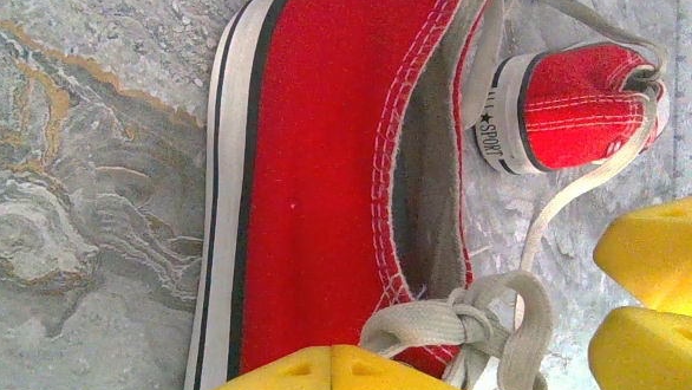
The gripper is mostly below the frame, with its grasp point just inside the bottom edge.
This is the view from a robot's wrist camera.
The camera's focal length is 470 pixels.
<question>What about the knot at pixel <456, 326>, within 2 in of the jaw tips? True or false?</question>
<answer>true</answer>
